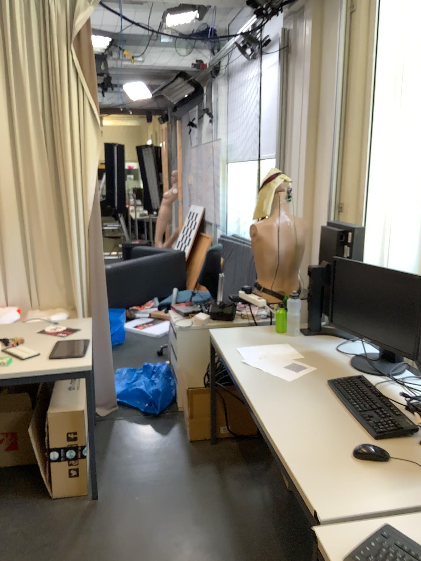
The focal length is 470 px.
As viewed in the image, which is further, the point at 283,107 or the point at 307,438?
the point at 283,107

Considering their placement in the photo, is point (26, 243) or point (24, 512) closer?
point (24, 512)

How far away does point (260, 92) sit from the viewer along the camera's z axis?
455 centimetres

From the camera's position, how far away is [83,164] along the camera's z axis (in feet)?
9.68

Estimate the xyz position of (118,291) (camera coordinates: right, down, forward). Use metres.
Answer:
(-0.96, 0.18, 4.95)

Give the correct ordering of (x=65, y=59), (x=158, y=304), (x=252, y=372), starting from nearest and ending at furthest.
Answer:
(x=252, y=372) → (x=65, y=59) → (x=158, y=304)

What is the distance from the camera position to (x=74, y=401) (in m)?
2.44

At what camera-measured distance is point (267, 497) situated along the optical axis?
240 cm

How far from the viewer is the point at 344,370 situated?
7.17ft

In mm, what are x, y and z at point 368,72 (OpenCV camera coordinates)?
(878, -1118, 2604)

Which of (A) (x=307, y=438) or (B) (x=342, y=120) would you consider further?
(B) (x=342, y=120)

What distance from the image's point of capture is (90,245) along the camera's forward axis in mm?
3037

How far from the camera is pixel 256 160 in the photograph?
15.8 ft

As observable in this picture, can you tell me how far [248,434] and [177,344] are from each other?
78 centimetres

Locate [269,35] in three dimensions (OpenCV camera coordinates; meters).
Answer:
(0.44, -1.76, 3.46)

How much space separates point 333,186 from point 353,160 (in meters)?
0.35

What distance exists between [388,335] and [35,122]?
2.41 m

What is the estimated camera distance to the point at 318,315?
2.65 m

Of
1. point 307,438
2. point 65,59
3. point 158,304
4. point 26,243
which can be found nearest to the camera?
point 307,438

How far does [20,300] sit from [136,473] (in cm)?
146

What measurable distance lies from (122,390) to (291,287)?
4.57 ft

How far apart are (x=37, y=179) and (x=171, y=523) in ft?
7.14

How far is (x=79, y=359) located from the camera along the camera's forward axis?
2.36 metres
